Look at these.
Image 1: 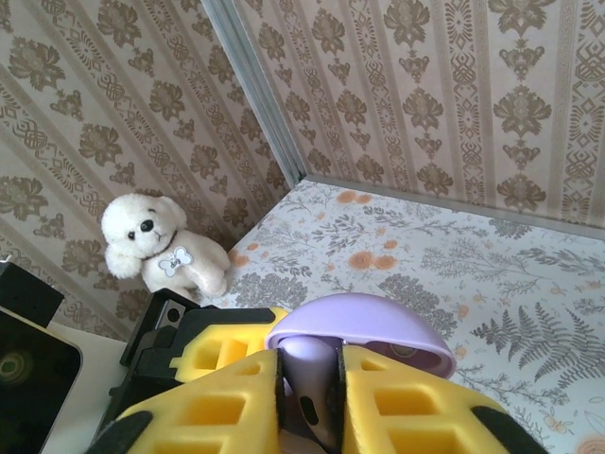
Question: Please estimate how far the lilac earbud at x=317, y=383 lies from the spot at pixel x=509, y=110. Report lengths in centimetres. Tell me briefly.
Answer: ~51.9 centimetres

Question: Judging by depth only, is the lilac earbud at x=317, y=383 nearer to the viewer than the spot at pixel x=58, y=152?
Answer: yes

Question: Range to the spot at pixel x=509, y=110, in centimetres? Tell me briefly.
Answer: Maybe 48.7 centimetres.

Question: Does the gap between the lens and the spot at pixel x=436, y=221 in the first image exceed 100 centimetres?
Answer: no

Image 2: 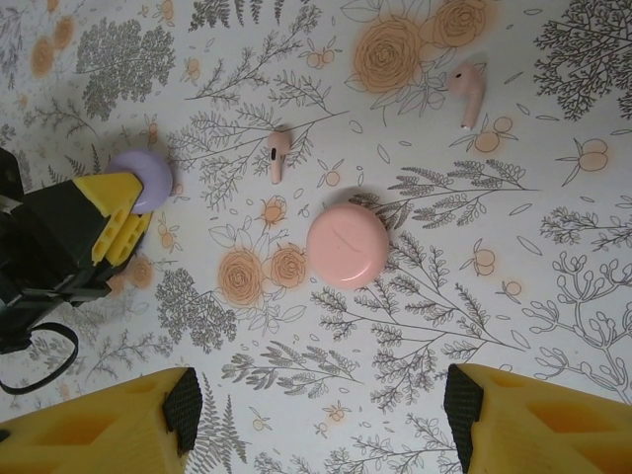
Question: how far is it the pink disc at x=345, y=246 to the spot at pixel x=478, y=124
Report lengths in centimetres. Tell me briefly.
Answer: Looks like 9.5 centimetres.

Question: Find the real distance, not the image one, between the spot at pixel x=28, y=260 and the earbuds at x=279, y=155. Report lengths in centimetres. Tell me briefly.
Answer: 17.1 centimetres

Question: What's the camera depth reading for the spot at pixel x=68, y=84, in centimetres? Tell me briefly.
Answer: Roughly 36.7 centimetres from the viewpoint.

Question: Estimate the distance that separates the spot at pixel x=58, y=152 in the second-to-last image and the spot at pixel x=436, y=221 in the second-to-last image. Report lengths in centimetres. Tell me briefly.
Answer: Around 61.3 centimetres.

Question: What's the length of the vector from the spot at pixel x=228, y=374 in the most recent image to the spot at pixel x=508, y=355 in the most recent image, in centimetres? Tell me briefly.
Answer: Approximately 18.8 centimetres.

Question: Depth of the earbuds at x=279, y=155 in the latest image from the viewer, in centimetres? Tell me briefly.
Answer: Looks like 24.8 centimetres.

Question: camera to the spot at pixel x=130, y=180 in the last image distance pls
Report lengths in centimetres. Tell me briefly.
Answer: Estimated at 27.5 centimetres.

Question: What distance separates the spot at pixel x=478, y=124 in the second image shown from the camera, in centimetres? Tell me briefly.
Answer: Roughly 20.1 centimetres.

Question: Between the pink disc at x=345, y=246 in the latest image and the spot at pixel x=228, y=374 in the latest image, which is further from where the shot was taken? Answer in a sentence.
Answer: The spot at pixel x=228, y=374 in the latest image is farther.

